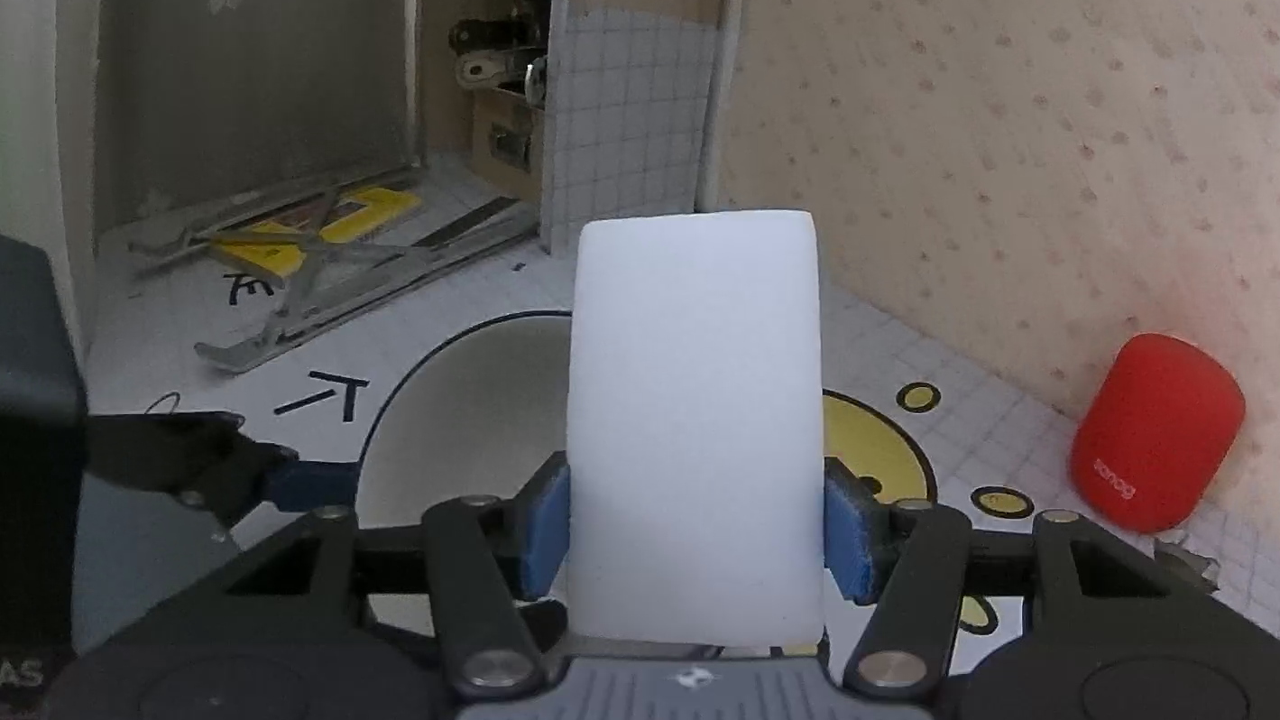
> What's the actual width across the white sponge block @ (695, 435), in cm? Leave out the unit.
5.1
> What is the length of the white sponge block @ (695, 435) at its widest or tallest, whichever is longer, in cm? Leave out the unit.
8.8
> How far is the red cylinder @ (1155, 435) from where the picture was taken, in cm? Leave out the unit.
24.8
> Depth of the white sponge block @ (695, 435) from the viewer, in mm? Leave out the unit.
130
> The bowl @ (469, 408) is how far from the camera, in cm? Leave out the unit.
18.0
